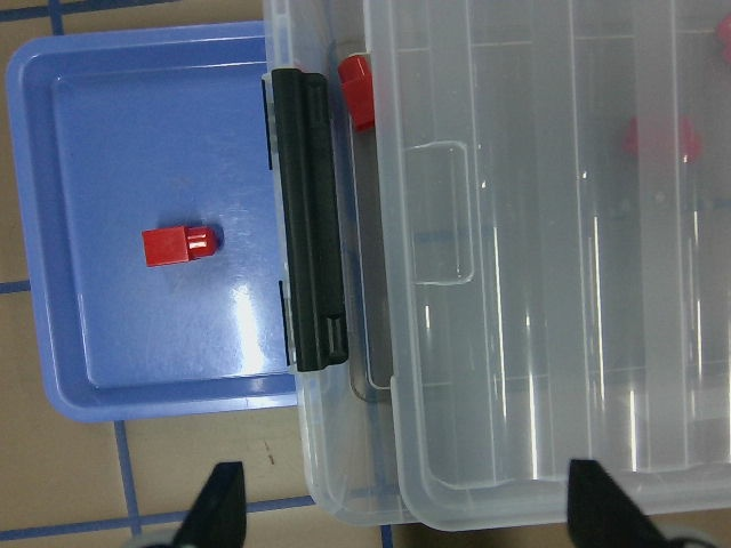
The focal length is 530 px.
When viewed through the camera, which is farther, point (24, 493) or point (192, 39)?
point (24, 493)

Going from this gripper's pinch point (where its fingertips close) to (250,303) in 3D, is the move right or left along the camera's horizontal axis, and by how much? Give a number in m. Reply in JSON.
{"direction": "left", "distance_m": 0.123}

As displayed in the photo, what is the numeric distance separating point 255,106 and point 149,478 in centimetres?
36.3

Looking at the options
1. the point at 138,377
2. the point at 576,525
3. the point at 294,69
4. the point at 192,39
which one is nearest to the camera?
the point at 576,525

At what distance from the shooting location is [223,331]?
19.36 inches

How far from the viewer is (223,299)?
490 millimetres

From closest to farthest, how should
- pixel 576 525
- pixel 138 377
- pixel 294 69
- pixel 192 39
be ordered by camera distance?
pixel 576 525
pixel 294 69
pixel 192 39
pixel 138 377

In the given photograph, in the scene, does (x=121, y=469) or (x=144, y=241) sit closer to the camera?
(x=144, y=241)

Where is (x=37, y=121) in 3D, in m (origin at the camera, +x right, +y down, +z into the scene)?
(-0.291, -0.133, 0.460)

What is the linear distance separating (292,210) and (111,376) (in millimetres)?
297

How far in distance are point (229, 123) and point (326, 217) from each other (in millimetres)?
214

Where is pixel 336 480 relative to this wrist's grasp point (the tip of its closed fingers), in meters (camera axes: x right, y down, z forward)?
(-0.033, 0.073, 0.176)

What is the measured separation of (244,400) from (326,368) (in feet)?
0.58

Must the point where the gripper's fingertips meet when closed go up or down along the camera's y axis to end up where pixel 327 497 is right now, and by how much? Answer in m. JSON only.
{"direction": "down", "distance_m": 0.079}

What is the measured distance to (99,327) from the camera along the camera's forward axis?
1.601ft

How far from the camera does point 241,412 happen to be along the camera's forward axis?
1.635 feet

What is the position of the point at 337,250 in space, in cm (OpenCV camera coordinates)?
(-2.0, -1.4, 32.3)

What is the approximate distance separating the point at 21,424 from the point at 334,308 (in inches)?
14.62

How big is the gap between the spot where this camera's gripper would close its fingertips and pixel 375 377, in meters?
0.34

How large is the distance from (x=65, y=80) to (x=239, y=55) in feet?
0.52

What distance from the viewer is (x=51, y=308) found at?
0.46m

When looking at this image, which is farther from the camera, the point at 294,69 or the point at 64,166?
the point at 64,166

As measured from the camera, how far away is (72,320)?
48.1 cm

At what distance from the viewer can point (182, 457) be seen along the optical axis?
501mm

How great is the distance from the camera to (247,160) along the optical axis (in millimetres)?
481

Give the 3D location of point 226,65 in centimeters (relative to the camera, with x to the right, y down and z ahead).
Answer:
(-12.8, -18.6, 47.2)

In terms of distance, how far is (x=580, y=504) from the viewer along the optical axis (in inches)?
5.36
